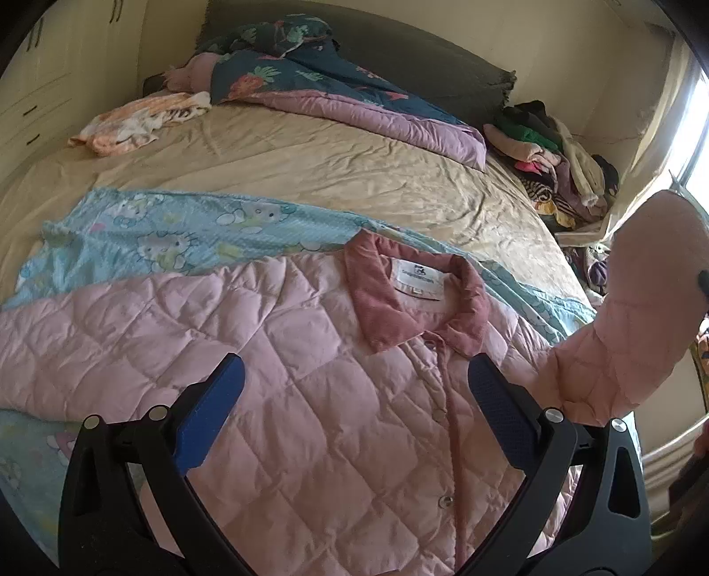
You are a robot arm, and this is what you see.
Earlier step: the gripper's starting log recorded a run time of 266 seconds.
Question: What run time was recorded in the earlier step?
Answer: 266 seconds

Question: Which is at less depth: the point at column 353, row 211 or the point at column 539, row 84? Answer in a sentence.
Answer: Between the point at column 353, row 211 and the point at column 539, row 84, the one that comes first in depth is the point at column 353, row 211.

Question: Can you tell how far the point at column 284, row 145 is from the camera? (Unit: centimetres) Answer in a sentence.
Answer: The point at column 284, row 145 lies at roughly 65.6 centimetres from the camera.

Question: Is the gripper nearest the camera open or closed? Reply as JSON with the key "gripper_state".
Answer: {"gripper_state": "open"}

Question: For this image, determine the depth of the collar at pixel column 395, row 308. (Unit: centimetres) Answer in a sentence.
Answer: The range from the camera to the collar at pixel column 395, row 308 is 34.7 centimetres.

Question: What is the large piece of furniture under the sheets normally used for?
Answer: Sleeping or resting

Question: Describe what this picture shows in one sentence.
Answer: A pink quilted jacket is spread out on a bed with one sleeve lifted, seen between the jaws of a gripper, with bedding and a pile of clothes behind it.

